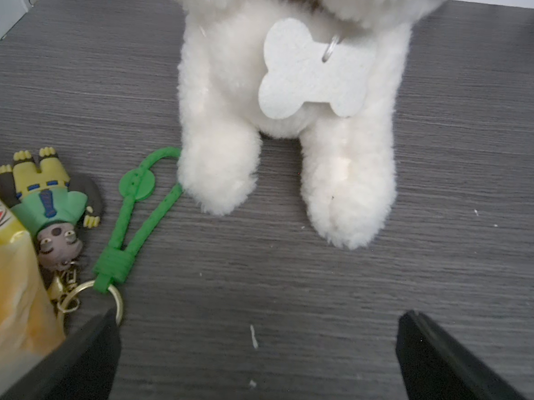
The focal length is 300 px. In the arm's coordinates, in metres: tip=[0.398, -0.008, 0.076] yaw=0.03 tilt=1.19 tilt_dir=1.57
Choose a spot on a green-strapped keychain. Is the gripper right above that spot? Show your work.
Green-strapped keychain: at (115, 260)
Where the gripper would land: (242, 371)
Offset right in the picture ≈ -0.068 m
Offset up in the picture ≈ 0.045 m
Picture right, in the arm's axes = (cos(yaw), sin(yaw)) = (cos(0.03), sin(0.03)) = (1.000, 0.030)
Picture up, in the arm's axes = (-sin(yaw), cos(yaw)) = (-0.030, 1.000)
Move = offset right × picture right + offset up × picture up = -0.068 × (1.000, 0.030) + 0.045 × (-0.030, 1.000) = (-0.069, 0.043) m
New position = tip + move = (0.398, -0.008) + (-0.069, 0.043) = (0.329, 0.035) m
Length of the move = √((-0.069)² + 0.043²) = 0.081 m
Lined up (within 0.02 m)? 0.081 ≥ 0.02, so no
